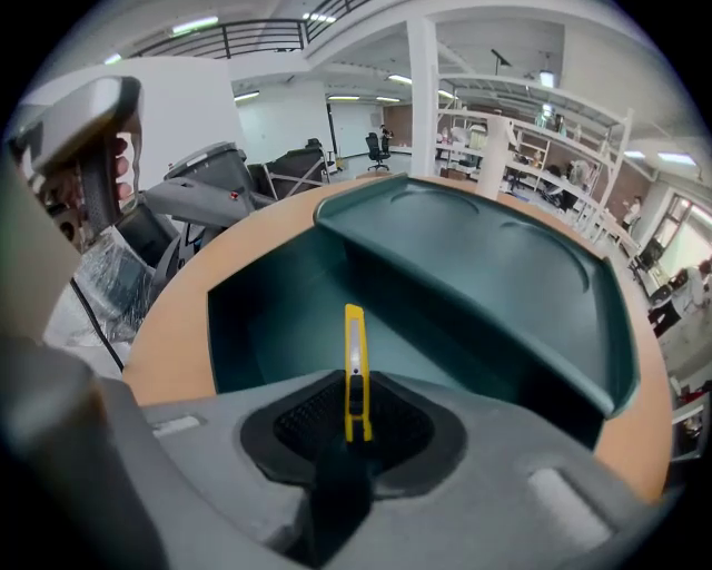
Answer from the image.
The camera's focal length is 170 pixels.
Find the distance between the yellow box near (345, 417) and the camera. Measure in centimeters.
no yellow box visible

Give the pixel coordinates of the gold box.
not in the image

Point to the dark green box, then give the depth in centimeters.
(491, 277), 8.3 cm

